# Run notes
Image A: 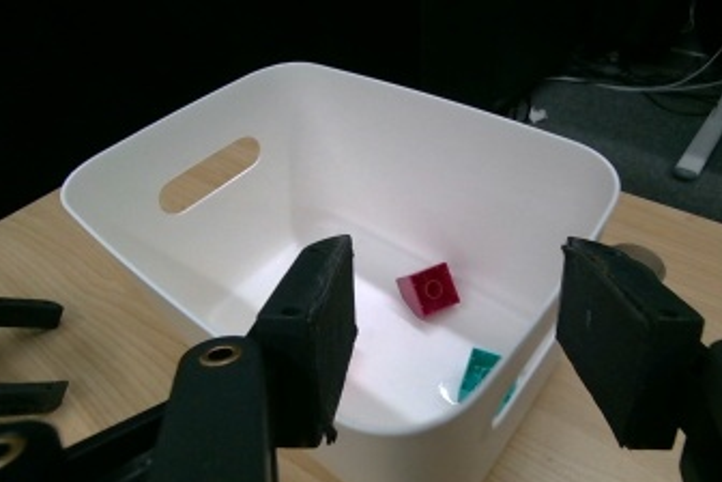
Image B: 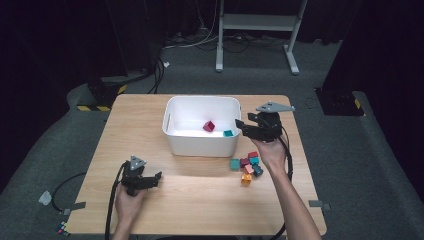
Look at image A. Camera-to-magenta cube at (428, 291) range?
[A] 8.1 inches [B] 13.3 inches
[B] 13.3 inches

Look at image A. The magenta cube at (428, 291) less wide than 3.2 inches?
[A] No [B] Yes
[B] Yes

